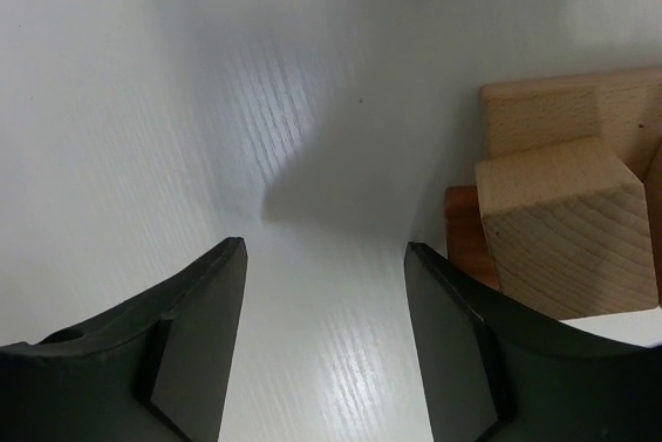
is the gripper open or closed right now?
it's open
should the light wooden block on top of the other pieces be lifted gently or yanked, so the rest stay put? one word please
gently
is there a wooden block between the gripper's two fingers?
no, there's just bare table surface between them.
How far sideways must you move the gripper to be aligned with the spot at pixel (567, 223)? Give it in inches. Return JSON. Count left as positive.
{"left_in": -2.0}
